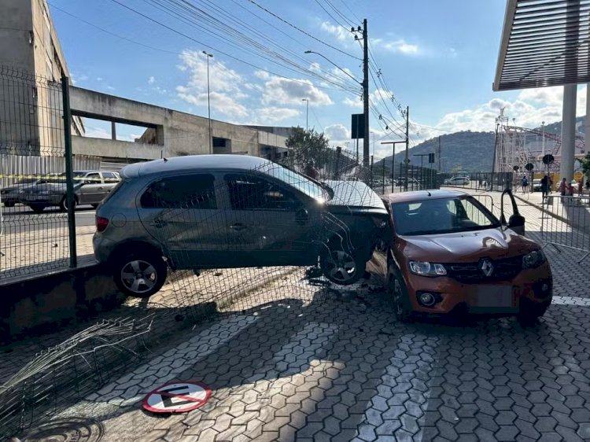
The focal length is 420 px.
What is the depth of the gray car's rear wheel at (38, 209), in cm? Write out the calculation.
Edges: (29, 206), (44, 208)
Physical size ~ 31.8 cm
Size in the image = sqrt((44 - 29)**2 + (208 - 206)**2) = 15 px
Depth = focal length * physical size / size in the image = 420 * 31.8 / 15 = 890.4 cm
